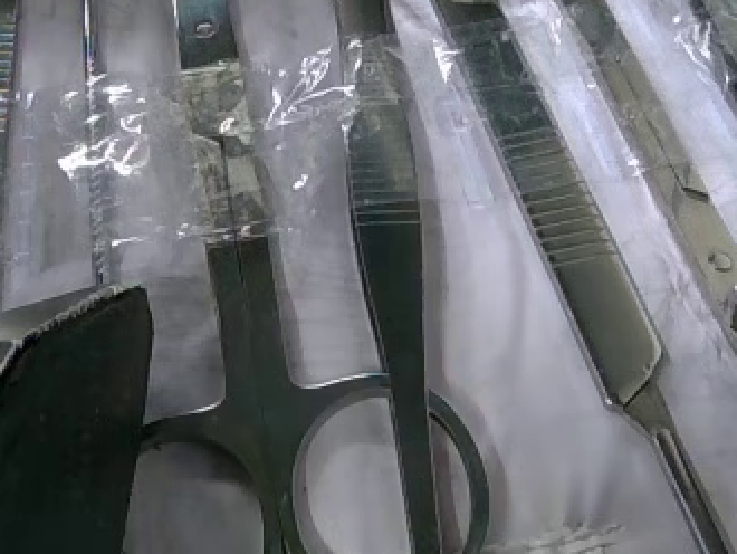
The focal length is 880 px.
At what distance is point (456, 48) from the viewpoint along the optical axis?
5.20 inches

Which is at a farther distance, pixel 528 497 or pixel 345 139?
pixel 345 139

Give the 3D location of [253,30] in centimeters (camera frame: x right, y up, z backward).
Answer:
(-1.8, 3.8, -13.4)

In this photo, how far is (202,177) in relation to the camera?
0.118m

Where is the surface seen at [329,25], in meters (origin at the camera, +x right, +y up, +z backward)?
(-0.006, 0.039, -0.135)

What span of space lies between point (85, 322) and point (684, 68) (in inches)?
3.65

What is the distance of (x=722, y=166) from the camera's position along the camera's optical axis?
119 mm

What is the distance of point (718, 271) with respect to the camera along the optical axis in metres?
0.110

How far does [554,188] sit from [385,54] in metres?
0.034

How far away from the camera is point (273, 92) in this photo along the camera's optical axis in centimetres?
12.7

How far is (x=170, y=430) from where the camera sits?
10.1 cm

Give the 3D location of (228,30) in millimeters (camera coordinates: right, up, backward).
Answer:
(-22, 38, -134)

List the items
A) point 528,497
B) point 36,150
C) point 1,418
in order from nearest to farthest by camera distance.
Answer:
point 1,418, point 528,497, point 36,150

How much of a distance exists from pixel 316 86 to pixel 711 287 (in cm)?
6.0

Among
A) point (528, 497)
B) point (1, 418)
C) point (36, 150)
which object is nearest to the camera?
point (1, 418)

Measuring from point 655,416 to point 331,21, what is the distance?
76 millimetres

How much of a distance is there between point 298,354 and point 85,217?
0.034 m

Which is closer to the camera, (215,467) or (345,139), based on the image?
(215,467)

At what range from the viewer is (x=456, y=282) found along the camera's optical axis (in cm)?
11.0

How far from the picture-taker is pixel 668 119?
124 mm

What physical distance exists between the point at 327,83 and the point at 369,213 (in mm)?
24

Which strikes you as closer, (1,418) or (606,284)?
(1,418)

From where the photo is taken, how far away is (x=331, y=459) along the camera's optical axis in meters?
0.098
